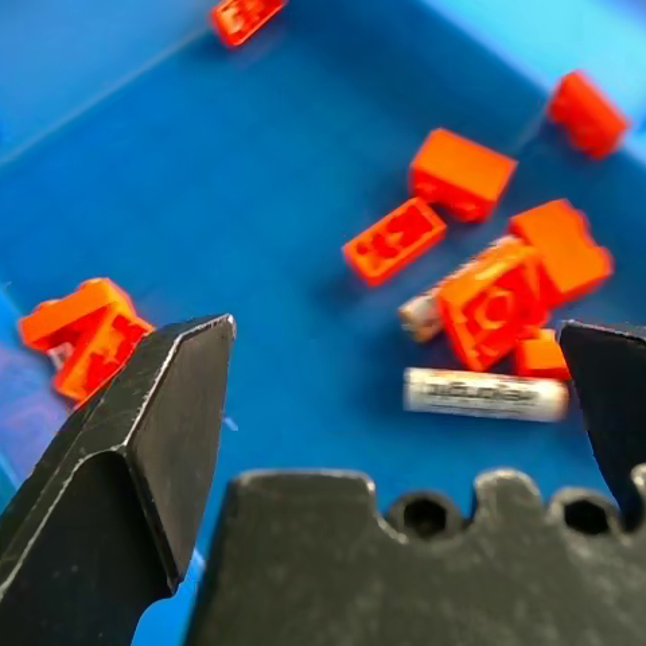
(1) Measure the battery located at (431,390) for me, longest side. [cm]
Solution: 5.2
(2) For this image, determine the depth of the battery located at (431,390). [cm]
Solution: 17.2
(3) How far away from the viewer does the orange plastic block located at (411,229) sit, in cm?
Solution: 19.5
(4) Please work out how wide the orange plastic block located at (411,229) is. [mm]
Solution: 18
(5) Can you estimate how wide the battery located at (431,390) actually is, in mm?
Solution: 14
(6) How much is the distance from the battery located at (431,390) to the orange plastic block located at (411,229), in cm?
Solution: 6.1
